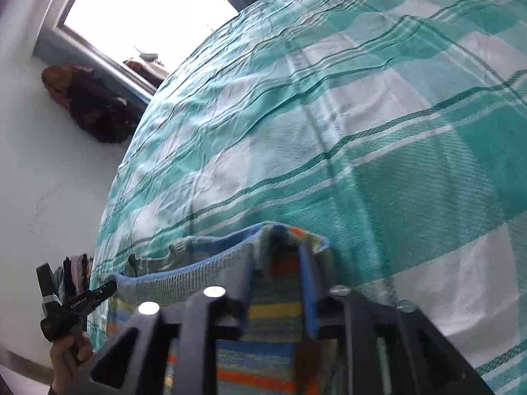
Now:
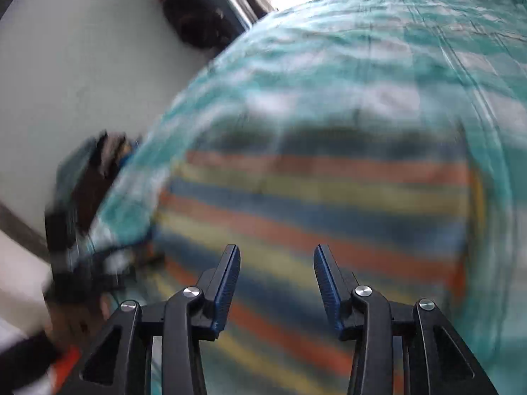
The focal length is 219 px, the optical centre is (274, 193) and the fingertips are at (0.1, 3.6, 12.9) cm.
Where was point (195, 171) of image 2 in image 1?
[121, 303]
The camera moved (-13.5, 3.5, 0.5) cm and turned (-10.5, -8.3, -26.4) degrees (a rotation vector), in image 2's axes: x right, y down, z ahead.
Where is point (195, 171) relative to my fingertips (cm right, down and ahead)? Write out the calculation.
In image 1: (121, 303)
Lens distortion: too large to triangulate
Depth ≈ 30.4 cm
Right of the camera ≈ -11.5 cm
Down from the camera ≈ -3.3 cm
From the fingertips = (right, down, depth) - fingertips = (-11.5, -3.3, 30.4) - (0.1, 3.6, 12.9) = (-11.6, -6.9, 17.5) cm
If I closed now, would that point be between the fingertips? no
